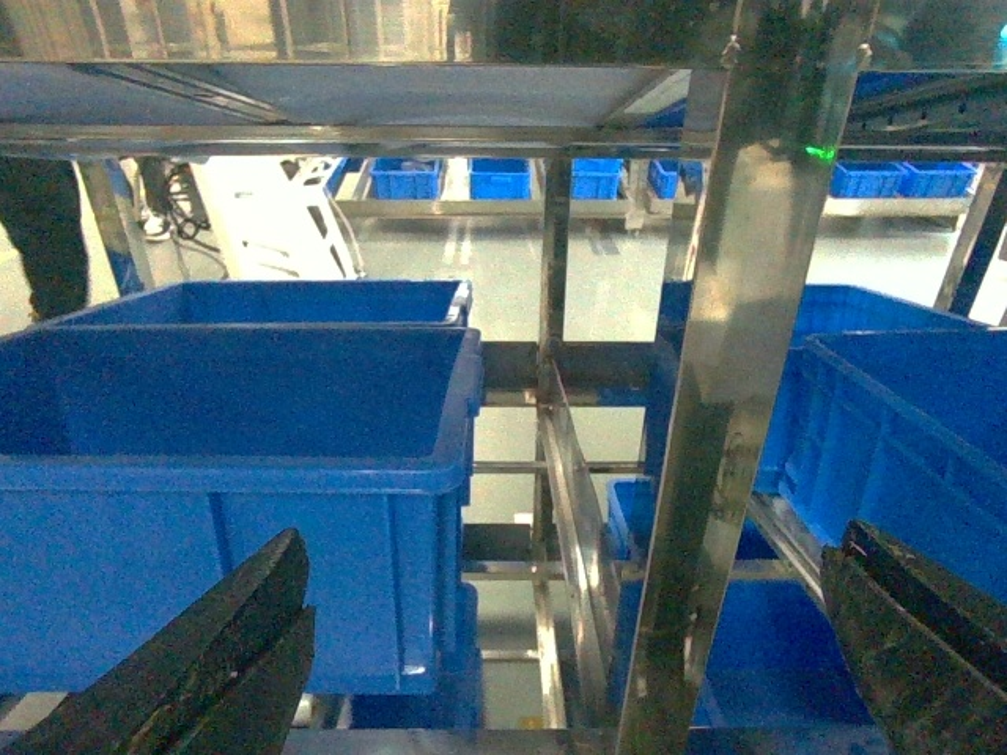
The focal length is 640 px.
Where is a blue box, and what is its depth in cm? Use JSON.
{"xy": [208, 302], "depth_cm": 97.1}
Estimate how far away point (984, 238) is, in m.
0.969
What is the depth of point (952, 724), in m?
0.078
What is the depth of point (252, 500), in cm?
35.7
